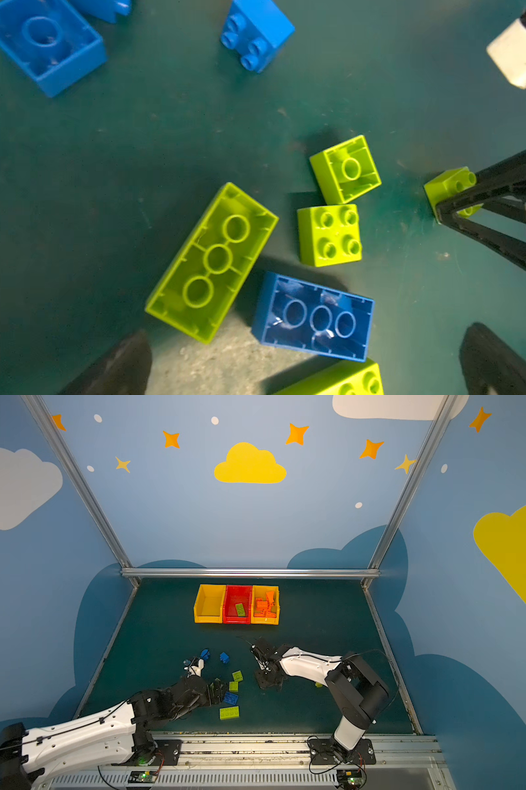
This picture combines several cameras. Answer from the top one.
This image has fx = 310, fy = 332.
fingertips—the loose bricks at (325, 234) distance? Estimated at 3.3 in.
